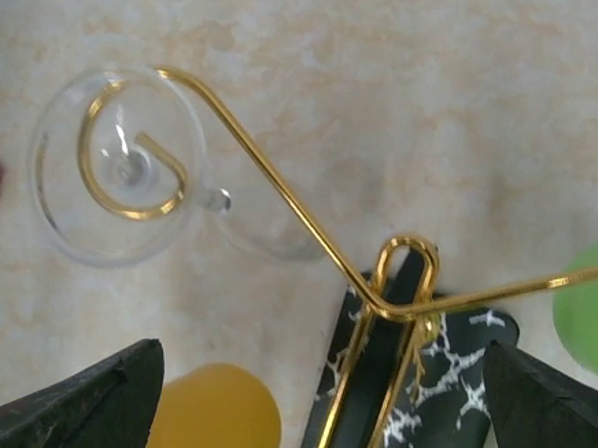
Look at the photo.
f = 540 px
[INFO] more distant: the point at (x=383, y=400) or the point at (x=368, y=191): the point at (x=368, y=191)
[INFO] nearer the camera, the point at (x=8, y=96) or the point at (x=265, y=86): the point at (x=265, y=86)
[INFO] the point at (x=547, y=325) camera depth: 15.8 inches
[INFO] measured depth of the point at (x=431, y=185): 17.3 inches
[INFO] line length the point at (x=265, y=86) to the point at (x=383, y=400): 14.6 inches
[INFO] the point at (x=295, y=430) observed depth: 18.0 inches
